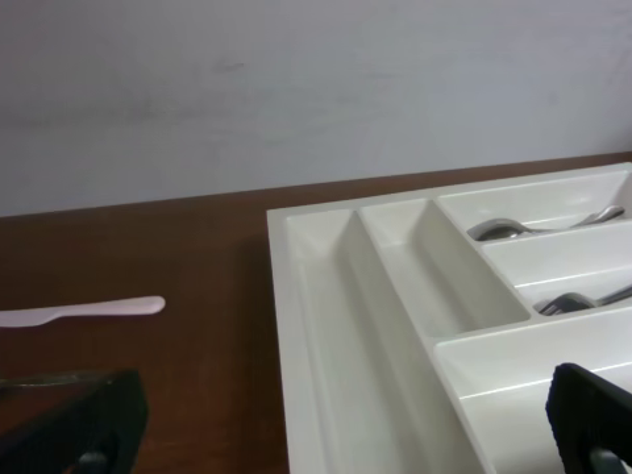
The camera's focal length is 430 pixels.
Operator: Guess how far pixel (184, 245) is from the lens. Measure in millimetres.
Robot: around 496 millimeters
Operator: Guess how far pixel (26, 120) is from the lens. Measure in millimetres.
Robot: around 548 millimeters
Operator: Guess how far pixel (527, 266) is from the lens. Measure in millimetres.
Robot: around 372 millimeters
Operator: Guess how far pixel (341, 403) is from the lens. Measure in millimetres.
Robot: around 296 millimeters
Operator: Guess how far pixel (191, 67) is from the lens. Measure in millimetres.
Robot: around 533 millimeters
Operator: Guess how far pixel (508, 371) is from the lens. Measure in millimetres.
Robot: around 280 millimeters
